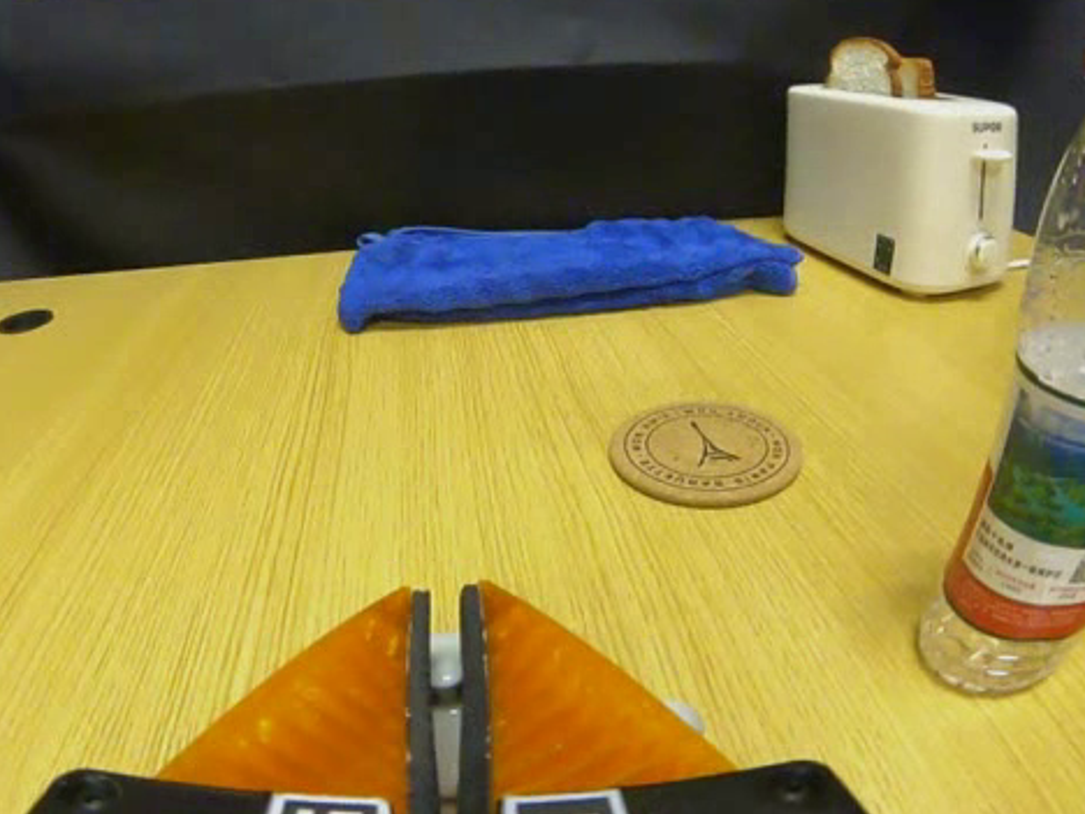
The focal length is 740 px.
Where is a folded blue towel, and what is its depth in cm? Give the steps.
Pixel: (559, 272)
Opposite edges: (344, 282), (795, 250)
Size in pixels = √((795 - 344)² + (282 - 250)²) = 452 px
True size ≈ 33.4 cm
Distance from the camera = focal length × true size / size in pixels = 740 × 33.4 / 452 = 54.7 cm
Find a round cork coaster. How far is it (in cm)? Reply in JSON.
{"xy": [703, 458], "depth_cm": 30.7}
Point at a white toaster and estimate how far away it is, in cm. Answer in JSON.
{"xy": [900, 182], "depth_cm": 44.1}
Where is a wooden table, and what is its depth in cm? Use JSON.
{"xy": [84, 492], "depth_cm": 30.7}
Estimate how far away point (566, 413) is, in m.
0.367
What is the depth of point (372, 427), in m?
0.366
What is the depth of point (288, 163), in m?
0.656
